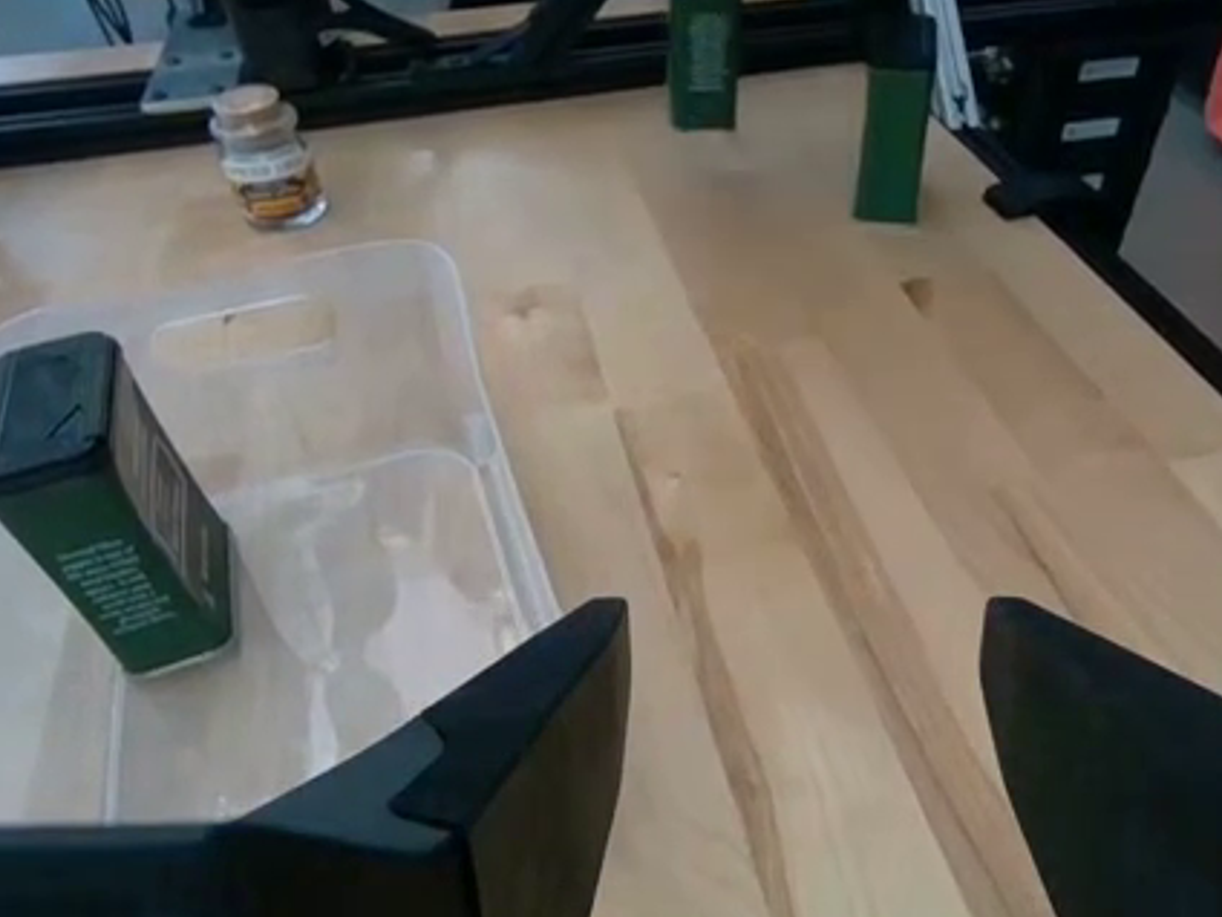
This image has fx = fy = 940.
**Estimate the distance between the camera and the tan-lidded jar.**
44.9cm

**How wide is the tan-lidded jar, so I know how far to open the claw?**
3.9cm

